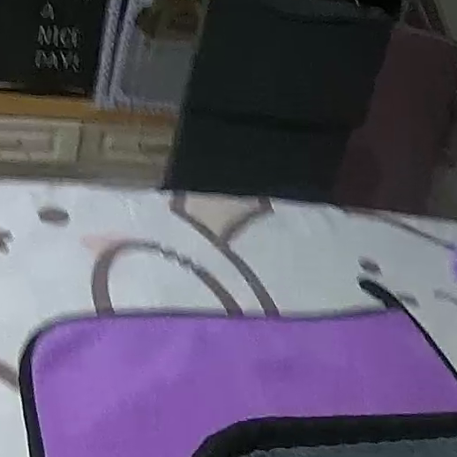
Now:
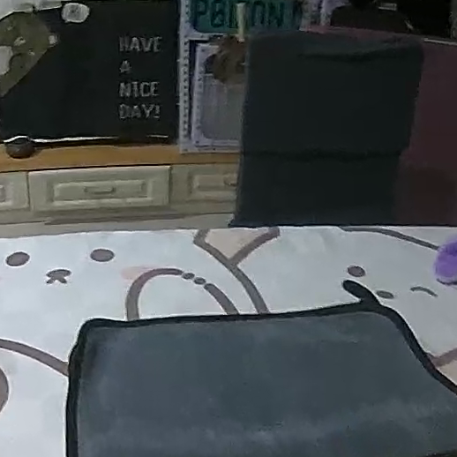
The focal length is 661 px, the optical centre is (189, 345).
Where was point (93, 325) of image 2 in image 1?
[61, 321]
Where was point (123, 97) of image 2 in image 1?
[41, 43]
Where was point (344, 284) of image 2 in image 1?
[360, 282]
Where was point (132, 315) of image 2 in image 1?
[102, 301]
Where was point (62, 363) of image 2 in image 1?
[8, 370]
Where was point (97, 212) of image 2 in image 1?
out of view
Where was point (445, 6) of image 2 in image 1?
out of view
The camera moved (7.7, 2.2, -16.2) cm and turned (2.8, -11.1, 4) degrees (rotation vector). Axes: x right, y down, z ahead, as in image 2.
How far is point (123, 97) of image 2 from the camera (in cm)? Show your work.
Match in image 1: (41, 43)
Lens distortion: too large to triangulate
Depth by eye ≈ 210.6 cm
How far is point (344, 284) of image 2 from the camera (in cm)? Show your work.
Match in image 1: (360, 282)
Lens distortion: small
Corrected for the turn = (360, 282) rotated by (-2.8, 11.1, -4) degrees = (500, 294)
Shift in x = 500 − 344 = 156 px
Pixels from centre = 500 − 189 = 311 px
Depth = (focal length × move right − pixels from centre × move ahead) / shift = (661 × 7.7 − 311 × (-16.2)) / 156 = (5089.7 − (-5038.2)) / 156 = 10127.9 / 156 = 64.9 cm
